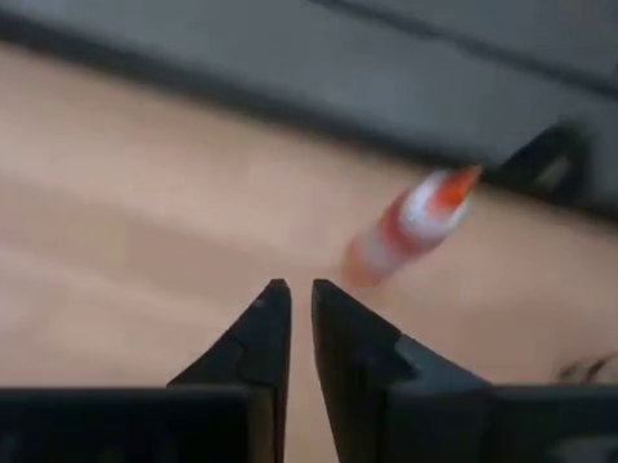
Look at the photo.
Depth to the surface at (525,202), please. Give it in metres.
About 0.360 m

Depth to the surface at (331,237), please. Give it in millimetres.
About 302 mm

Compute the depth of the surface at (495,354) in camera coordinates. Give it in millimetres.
About 303 mm

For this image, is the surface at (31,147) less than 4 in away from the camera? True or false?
False

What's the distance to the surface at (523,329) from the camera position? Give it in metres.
About 0.316 m

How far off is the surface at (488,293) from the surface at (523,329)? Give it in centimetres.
About 3.4 cm

